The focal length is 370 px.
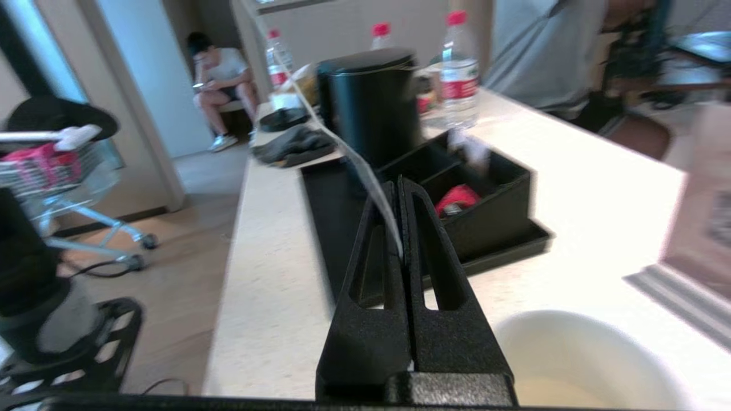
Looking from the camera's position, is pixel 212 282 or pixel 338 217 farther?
pixel 212 282

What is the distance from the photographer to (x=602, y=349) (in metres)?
0.192

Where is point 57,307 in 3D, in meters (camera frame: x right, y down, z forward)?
(-0.350, 0.113, 0.410)

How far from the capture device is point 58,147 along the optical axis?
4.994 ft

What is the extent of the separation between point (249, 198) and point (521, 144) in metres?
0.471

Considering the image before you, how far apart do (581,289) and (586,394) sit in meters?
0.174

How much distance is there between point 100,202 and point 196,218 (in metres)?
0.633

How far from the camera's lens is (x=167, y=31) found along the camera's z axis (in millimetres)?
3016

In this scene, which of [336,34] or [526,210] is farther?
[336,34]

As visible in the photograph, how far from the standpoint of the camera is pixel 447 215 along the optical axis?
1.316 ft

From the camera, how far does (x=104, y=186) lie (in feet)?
5.900

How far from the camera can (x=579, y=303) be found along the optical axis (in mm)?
329

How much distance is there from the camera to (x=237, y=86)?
3311 mm

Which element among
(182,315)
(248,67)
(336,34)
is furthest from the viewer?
(248,67)

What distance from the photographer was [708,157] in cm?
27.3

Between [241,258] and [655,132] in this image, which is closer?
[241,258]

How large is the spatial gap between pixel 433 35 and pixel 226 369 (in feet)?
7.075

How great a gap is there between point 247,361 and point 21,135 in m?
1.822

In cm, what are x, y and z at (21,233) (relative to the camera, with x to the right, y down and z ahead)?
(-33.3, 2.4, 35.1)

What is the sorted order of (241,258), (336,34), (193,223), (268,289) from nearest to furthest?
(268,289) < (241,258) < (336,34) < (193,223)

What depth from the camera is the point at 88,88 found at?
207.3 centimetres

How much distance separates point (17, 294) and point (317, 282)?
31.0cm

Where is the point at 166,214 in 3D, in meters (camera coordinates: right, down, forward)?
(-1.388, 0.049, 2.525)
